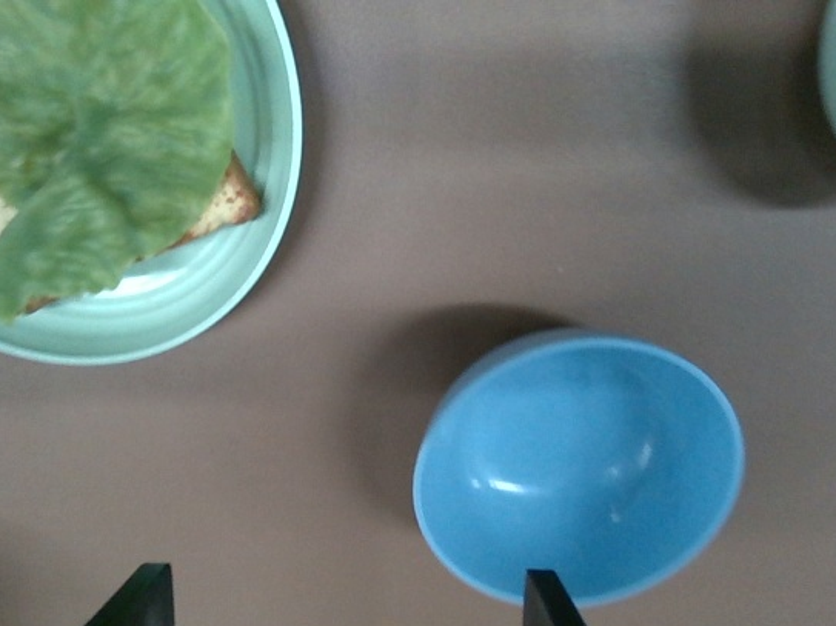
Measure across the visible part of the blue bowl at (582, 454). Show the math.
Actual span ≈ 13.4 cm
Edge pixels: (418, 460), (741, 475)
Span in the image = √((741 − 418)² + (475 − 460)²) = 323 px
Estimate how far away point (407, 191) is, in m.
0.250
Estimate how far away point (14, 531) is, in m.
0.331
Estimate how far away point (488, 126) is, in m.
0.239
